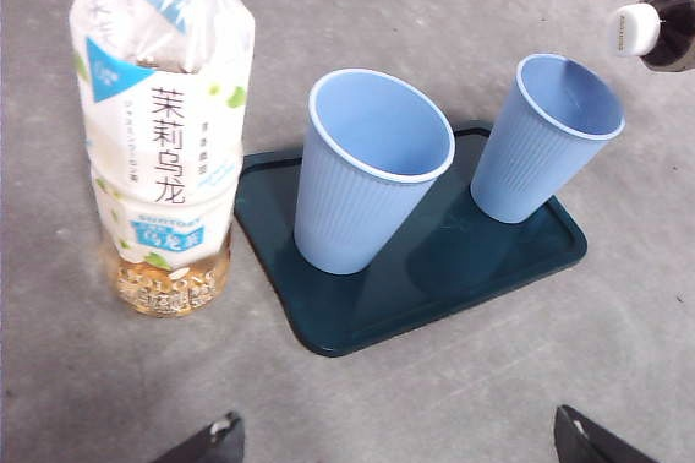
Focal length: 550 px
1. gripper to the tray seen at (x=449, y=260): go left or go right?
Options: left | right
right
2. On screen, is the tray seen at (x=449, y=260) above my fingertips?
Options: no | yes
yes
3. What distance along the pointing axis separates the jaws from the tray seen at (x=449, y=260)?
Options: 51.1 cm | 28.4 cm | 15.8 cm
28.4 cm
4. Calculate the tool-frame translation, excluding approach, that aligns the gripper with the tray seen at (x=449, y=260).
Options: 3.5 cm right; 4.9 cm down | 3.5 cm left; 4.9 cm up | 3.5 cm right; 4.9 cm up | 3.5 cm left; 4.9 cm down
3.5 cm right; 4.9 cm down
